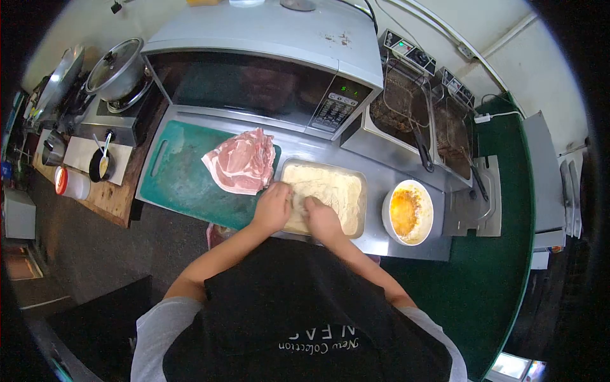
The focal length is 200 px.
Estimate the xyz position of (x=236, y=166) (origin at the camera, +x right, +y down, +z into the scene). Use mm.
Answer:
(-144, -71, 436)

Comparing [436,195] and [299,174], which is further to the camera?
[436,195]

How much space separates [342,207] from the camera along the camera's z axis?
555mm

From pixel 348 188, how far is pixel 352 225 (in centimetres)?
10.9

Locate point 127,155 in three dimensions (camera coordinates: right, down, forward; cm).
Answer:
(-63.0, -15.0, 49.6)

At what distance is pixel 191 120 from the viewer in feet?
1.708

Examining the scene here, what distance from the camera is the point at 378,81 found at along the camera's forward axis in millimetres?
315

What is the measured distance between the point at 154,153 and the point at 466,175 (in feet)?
3.696

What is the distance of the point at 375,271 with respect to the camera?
0.380 meters

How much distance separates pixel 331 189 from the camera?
1.811 ft

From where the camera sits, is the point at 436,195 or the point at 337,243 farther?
the point at 436,195

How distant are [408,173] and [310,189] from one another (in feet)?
1.421

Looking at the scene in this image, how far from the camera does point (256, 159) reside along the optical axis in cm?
43.0

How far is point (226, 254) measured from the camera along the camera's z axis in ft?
1.128

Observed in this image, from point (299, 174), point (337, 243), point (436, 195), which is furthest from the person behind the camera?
point (436, 195)

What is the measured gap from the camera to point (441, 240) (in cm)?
62.8

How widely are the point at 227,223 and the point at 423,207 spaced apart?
2.074 feet

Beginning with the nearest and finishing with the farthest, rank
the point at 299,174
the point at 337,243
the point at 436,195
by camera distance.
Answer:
1. the point at 337,243
2. the point at 299,174
3. the point at 436,195

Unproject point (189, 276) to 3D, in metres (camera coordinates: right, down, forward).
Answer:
(-0.196, 0.142, 0.288)

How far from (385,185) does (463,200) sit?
1.187 ft

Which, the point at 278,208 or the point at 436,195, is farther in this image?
the point at 436,195

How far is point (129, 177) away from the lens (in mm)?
512

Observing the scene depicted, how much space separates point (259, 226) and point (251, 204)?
11.1 centimetres
